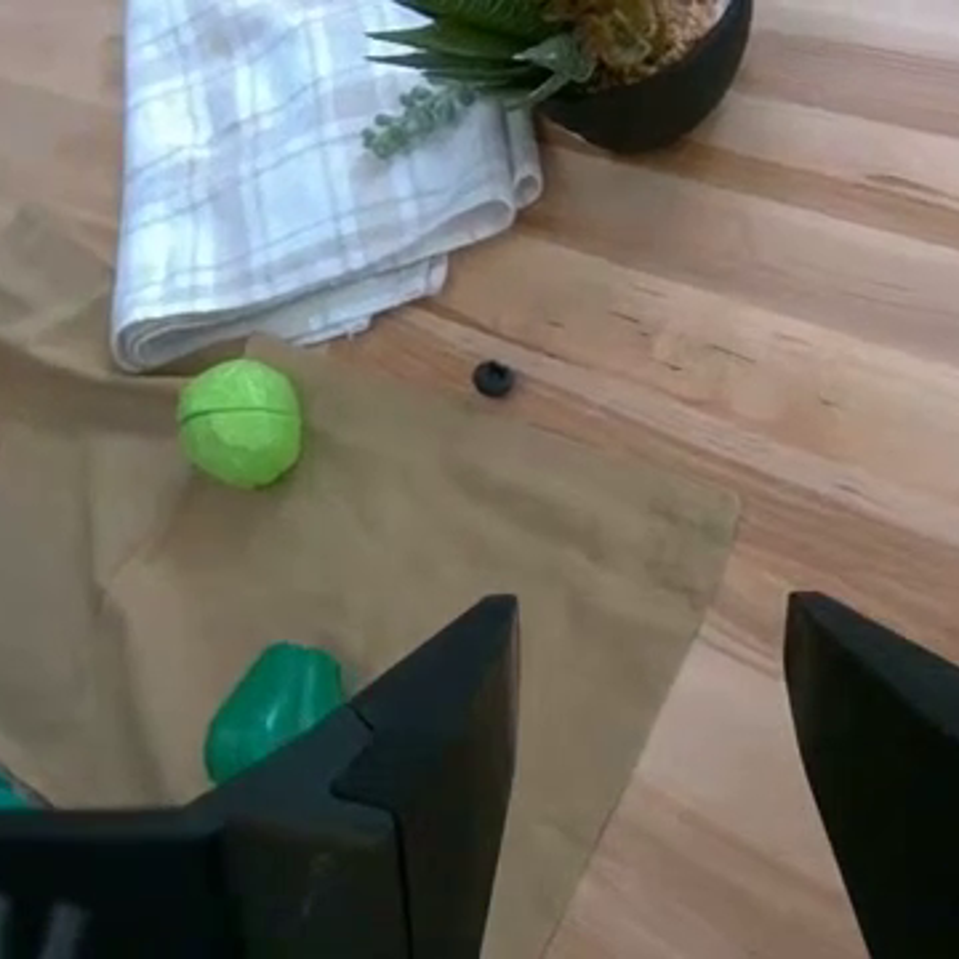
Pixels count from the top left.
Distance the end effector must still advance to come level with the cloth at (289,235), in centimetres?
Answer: 29.7 cm.
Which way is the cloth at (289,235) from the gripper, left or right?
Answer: Left.
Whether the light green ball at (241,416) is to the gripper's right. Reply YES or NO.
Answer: NO.
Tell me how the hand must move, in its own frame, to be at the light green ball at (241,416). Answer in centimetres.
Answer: Left by 14.5 cm, then down by 4.1 cm, then forward by 23.2 cm.
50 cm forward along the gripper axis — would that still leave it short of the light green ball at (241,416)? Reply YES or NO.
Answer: NO.
